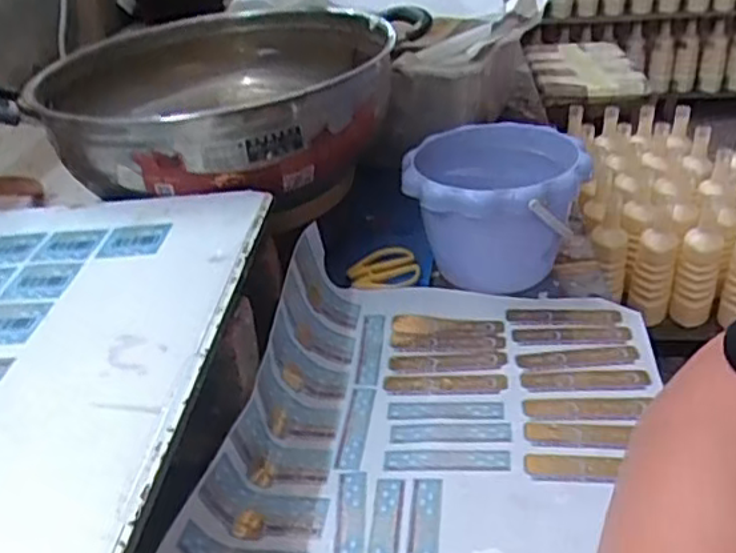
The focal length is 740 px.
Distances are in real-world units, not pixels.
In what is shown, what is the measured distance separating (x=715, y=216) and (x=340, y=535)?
136.5cm

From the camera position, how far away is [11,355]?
1.418ft

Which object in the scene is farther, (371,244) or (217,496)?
(371,244)

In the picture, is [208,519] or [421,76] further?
[421,76]

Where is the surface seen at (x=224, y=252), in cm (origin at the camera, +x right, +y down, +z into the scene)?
(-9.6, -1.6, 49.2)

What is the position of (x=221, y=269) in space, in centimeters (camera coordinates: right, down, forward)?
(-9.4, -0.4, 47.3)

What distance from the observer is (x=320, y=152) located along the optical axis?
0.593 m

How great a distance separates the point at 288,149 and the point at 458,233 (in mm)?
158

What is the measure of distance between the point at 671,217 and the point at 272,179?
120.3cm

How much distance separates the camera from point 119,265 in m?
0.503

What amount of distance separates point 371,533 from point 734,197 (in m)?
1.432

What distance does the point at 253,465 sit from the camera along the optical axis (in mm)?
490

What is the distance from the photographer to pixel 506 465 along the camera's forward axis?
487mm

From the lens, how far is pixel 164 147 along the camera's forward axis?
0.547 m

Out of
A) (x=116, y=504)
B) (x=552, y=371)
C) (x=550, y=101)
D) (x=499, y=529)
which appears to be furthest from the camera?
(x=550, y=101)

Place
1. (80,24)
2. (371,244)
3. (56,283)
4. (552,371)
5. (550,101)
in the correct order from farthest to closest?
(550,101), (80,24), (371,244), (552,371), (56,283)

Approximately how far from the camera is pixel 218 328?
0.434m

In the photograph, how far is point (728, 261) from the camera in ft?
4.760

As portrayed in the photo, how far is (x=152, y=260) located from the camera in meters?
0.499

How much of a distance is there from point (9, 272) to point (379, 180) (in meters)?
0.351

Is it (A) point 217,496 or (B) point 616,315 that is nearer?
(A) point 217,496

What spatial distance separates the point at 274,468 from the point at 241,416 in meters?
0.052

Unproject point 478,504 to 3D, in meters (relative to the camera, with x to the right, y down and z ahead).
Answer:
(0.069, 0.142, 0.460)
